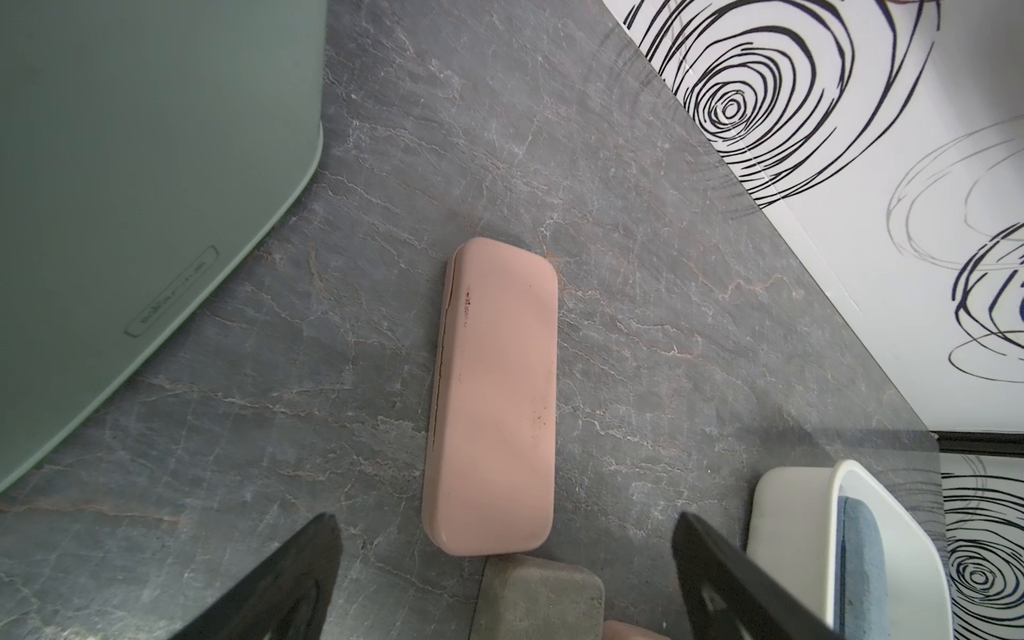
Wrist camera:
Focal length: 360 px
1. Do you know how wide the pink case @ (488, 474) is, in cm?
Somewhere near 7.2 cm.
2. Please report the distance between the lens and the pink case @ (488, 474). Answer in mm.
Estimated at 190 mm.
